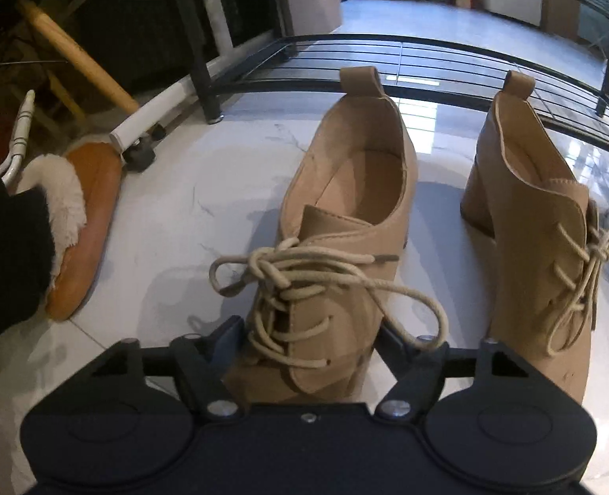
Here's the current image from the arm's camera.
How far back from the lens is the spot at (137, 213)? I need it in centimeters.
30.9 cm
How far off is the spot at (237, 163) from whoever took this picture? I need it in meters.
0.331 m
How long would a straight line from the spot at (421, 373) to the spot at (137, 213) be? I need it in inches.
13.4 in
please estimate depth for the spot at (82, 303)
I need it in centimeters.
24.1 cm
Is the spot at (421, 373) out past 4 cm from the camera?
yes
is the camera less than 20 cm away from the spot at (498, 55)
no
